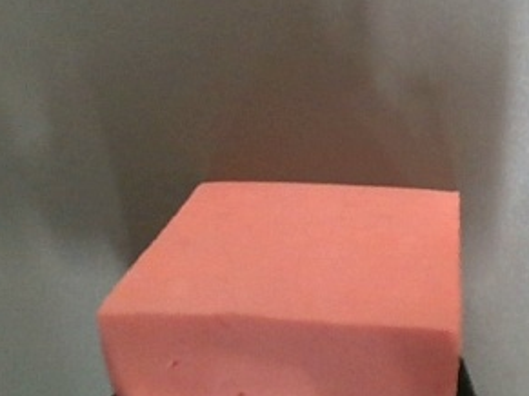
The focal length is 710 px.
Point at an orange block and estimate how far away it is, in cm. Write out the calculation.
Location: (279, 333)
Edges: (111, 378), (455, 378)
Size in pixels = 455 - 111 = 344 px
True size ≈ 5.6 cm
Depth = focal length × true size / size in pixels = 710 × 5.6 / 344 = 11.6 cm
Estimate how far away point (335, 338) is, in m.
0.11
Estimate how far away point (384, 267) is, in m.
0.12
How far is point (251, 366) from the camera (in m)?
0.11
